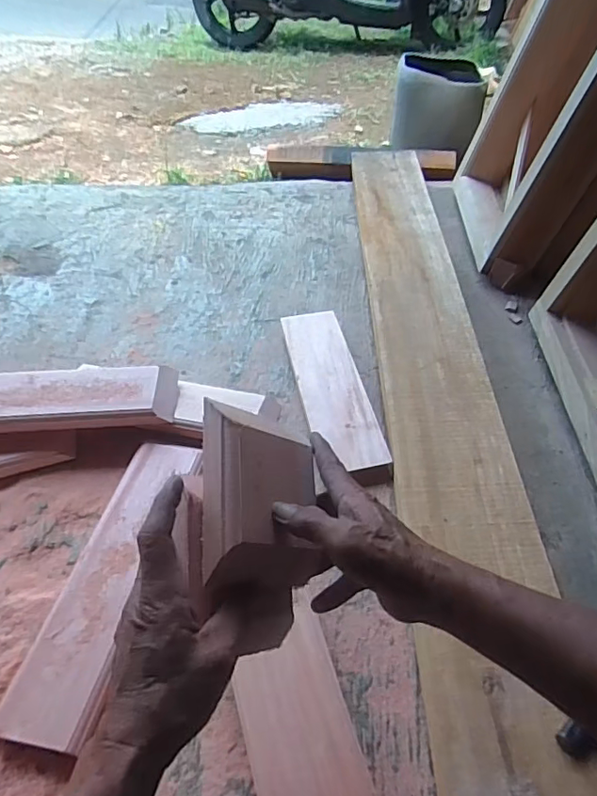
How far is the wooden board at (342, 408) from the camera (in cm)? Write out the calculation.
Endpoints: (299, 314), (367, 484)
Real size ≈ 33.0 cm
Size in pixels = √((367 − 299)² + (484 − 314)²) = 183 px
Focal length ≈ 530 px
Distance = focal length × real size / size in pixels = 530 × 33.0 / 183 = 95.6 cm
